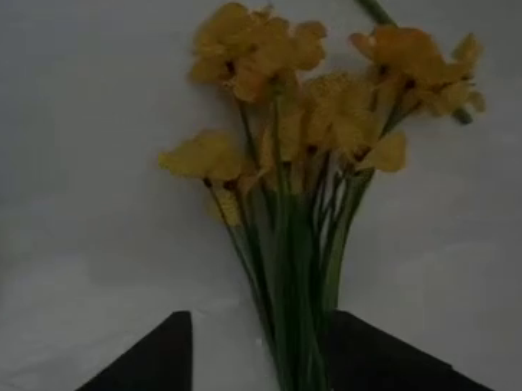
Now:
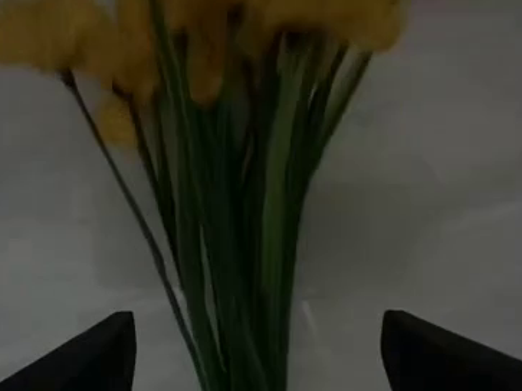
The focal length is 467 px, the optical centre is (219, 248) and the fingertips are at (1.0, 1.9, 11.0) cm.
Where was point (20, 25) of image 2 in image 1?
[190, 153]
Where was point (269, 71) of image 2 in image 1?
[321, 176]
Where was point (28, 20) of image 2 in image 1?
[194, 151]
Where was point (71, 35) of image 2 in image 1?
[217, 157]
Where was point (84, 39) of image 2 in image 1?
[219, 158]
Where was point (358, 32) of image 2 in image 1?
[381, 162]
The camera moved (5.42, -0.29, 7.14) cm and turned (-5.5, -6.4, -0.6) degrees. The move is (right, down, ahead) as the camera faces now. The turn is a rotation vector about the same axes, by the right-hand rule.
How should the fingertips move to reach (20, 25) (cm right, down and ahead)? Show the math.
Same point in image 1: (190, 153)
Lens distortion: small
With the camera's turn undone = (190, 153) rotated by (5.5, 6.4, 0.6) degrees = (243, 105)
Disparity in x = 243 - 20 = 223 px
Pixels from centre = 243 - 219 = 24 px
Depth = (focal length · move right - pixels from centre · move ahead) / disparity = (467 · 5.42 - 24 · 7.14) / 223 = (2531.14 - 171.36) / 223 = 2359.78 / 223 = 10.6 cm
Right of the camera = (x - centre x) · depth / focal length = (20 - 219) · 10.6 / 467 = -4.5 cm
Down from the camera = (y - centre y) · depth / focal length = (25 - 248) · 10.6 / 467 = -5.1 cm
From the fingertips = (right, down, depth) - fingertips = (-4.5, -5.1, 10.6) - (1.0, 1.9, 11.0) = (-5.5, -7.0, -0.4) cm
Between the fingers? no
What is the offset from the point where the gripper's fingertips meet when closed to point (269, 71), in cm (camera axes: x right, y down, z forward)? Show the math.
Same point in image 1: (321, 176)
Lens distortion: small
With the camera's turn undone = (321, 176) rotated by (5.5, 6.4, 0.6) degrees = (381, 128)
Disparity in x = 381 - 269 = 112 px
Pixels from centre = 381 - 219 = 162 px
Depth = (focal length · move right - pixels from centre · move ahead) / disparity = (467 · 5.42 - 162 · 7.14) / 112 = (2531.14 - 1156.68) / 112 = 1374.46 / 112 = 12.3 cm
Right of the camera = (x - centre x) · depth / focal length = (269 - 219) · 12.3 / 467 = 1.3 cm
Down from the camera = (y - centre y) · depth / focal length = (71 - 248) · 12.3 / 467 = -4.7 cm
From the fingertips = (right, down, depth) - fingertips = (1.3, -4.7, 12.3) - (1.0, 1.9, 11.0) = (0.3, -6.6, 1.3) cm
Between the fingers? no
